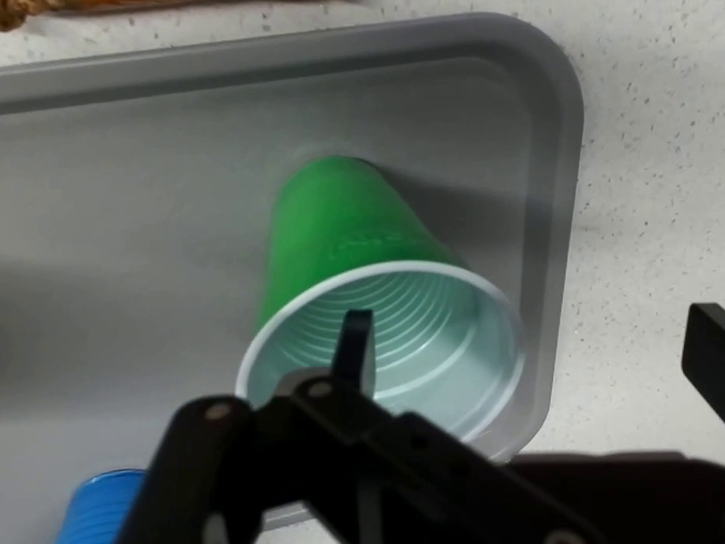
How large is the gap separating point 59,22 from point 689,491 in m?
0.24

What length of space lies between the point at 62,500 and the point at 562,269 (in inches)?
12.60

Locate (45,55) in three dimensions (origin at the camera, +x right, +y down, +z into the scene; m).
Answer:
(-0.117, -0.081, 0.228)

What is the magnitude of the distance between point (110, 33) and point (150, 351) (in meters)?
0.16

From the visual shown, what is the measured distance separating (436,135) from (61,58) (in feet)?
0.50

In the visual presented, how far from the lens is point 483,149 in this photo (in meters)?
0.28

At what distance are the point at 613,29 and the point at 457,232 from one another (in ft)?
0.40

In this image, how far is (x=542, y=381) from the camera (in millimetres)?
360

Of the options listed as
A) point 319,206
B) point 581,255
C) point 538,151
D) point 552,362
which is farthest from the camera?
point 552,362

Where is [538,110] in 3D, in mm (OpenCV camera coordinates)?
(84, -77, 266)

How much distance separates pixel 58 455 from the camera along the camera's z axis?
0.34 m

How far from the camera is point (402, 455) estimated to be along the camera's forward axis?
3.49 inches

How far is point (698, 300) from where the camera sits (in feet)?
1.21

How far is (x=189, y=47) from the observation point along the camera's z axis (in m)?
0.23

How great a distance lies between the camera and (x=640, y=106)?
0.921 feet

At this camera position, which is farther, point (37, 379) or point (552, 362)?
point (552, 362)

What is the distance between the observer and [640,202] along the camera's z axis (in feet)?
1.03

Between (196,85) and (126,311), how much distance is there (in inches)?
4.72

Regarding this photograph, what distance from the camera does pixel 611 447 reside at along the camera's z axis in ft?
1.48

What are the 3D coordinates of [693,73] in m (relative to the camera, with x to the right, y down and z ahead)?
(0.167, -0.101, 0.275)

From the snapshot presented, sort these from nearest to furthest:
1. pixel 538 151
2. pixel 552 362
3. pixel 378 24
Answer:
pixel 378 24
pixel 538 151
pixel 552 362

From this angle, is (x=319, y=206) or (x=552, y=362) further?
(x=552, y=362)

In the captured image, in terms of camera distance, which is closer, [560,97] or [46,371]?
[560,97]
